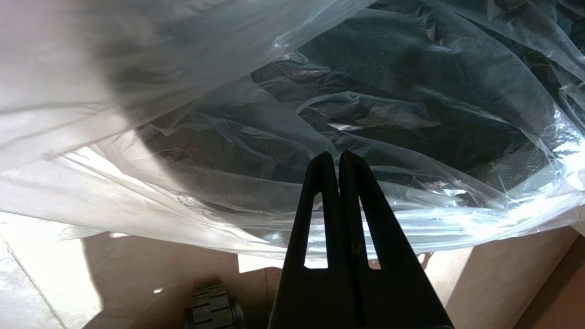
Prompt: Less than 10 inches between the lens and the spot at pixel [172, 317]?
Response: no

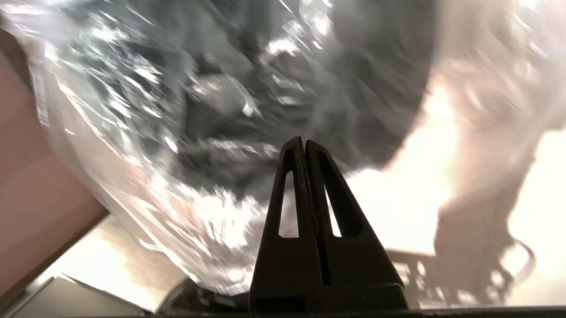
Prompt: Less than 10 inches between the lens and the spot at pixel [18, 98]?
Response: no

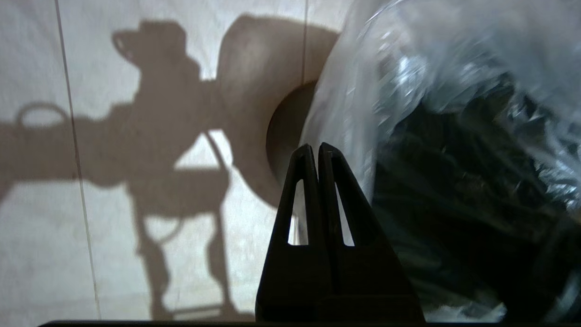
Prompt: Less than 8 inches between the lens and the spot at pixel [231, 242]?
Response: no

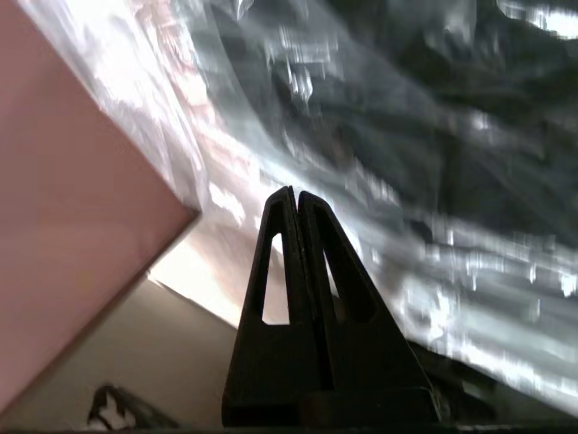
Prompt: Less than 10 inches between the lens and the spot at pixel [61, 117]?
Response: no

